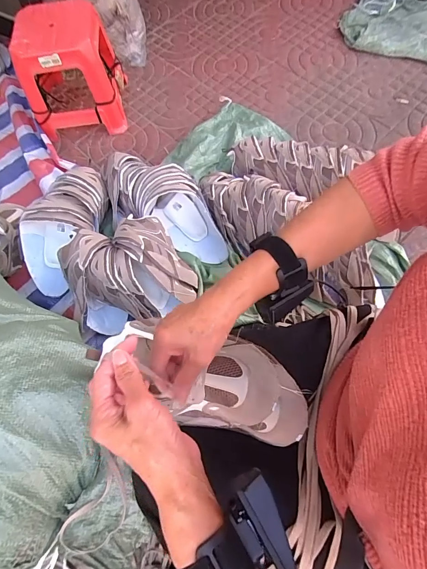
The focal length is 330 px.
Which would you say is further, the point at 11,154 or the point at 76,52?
the point at 11,154

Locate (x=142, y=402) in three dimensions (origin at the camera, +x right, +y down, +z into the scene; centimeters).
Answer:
(-5.9, 9.7, 26.6)

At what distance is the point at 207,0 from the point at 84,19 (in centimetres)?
66.3

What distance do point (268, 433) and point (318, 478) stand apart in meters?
0.069

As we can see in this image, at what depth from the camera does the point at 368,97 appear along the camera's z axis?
1118 millimetres

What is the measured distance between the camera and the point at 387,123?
109.0cm

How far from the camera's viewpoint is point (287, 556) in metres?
0.257

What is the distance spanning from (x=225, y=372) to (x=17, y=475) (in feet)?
1.035

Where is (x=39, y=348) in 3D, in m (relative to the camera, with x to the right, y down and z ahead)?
(-0.285, 0.103, 0.513)

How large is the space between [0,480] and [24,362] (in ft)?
0.512

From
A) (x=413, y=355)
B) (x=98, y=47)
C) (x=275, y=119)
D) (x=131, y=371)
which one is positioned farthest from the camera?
(x=275, y=119)

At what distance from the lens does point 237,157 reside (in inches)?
35.27

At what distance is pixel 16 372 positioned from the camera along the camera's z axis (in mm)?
470

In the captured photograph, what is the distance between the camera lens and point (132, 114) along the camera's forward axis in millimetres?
1101

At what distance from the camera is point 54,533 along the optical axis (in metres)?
0.462

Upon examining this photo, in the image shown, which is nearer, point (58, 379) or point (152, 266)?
point (58, 379)

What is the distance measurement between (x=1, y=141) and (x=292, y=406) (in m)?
1.220

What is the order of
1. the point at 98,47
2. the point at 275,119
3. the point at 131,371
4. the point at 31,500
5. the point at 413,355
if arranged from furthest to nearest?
the point at 275,119 → the point at 98,47 → the point at 31,500 → the point at 131,371 → the point at 413,355

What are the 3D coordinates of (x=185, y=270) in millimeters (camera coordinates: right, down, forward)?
(-73, -34, 815)

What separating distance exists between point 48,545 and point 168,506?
14.42 inches

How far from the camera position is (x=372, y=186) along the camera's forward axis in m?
0.329

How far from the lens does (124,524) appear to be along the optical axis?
457mm
